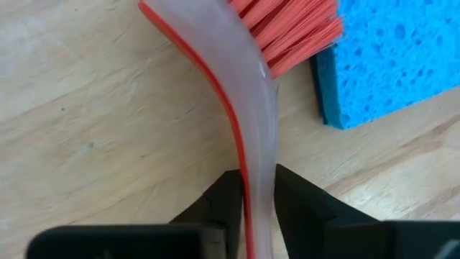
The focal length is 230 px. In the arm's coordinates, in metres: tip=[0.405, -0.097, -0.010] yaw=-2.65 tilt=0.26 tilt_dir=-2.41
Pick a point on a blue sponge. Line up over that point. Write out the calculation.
Blue sponge: pixel (390, 65)
Where the gripper would land: (253, 172)
Error right in the picture ~ 0.044 m
Error up in the picture ~ 0.048 m
Picture right, in the arm's axes = (cos(yaw), sin(yaw)) = (cos(-2.65), sin(-2.65)) = (-0.882, -0.472)
Picture up, in the arm's axes = (-sin(yaw), cos(yaw)) = (0.472, -0.882)
Move = error right * picture right + error up * picture up = 0.044 * (-0.882, -0.472) + 0.048 * (0.472, -0.882) = (-0.016, -0.063) m
New position = tip + move = (0.405, -0.097) + (-0.016, -0.063) = (0.389, -0.160) m
Length of the move = sqrt((-0.016)**2 + (-0.063)**2) = 0.065 m
Lined up already (within 0.02 m)? 0.065 >= 0.02, so no
